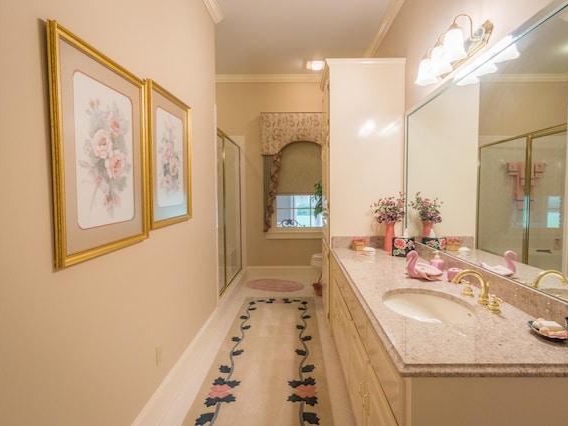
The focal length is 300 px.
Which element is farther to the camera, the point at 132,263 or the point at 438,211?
the point at 438,211

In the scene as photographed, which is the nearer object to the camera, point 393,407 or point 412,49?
point 393,407

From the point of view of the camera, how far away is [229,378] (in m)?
2.17

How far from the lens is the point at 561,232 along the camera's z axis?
1.05m

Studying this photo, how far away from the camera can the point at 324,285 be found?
307 cm

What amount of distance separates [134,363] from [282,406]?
918 mm

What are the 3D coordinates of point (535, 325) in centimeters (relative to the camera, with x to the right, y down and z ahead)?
(85, 38, 99)

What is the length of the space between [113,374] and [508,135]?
2.07 meters

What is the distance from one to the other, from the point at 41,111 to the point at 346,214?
82.8 inches

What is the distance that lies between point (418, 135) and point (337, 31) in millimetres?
1654

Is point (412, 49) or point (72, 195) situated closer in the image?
point (72, 195)

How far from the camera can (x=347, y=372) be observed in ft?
5.83

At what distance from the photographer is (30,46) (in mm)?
949

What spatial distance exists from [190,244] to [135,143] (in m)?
1.01

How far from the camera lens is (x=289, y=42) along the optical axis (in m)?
3.48

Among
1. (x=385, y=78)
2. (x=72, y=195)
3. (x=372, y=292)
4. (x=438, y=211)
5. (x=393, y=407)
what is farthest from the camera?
(x=385, y=78)

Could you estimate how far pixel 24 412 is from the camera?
0.92 m

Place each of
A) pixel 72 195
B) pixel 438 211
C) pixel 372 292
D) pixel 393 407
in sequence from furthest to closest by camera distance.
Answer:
pixel 438 211 → pixel 372 292 → pixel 72 195 → pixel 393 407

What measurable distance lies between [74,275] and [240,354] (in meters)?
1.69

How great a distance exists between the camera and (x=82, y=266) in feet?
3.87

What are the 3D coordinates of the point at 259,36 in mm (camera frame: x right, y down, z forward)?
(-262, -1932, 3357)

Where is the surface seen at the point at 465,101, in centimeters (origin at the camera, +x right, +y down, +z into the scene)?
(105, -65, 172)

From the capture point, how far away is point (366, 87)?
2.54 metres
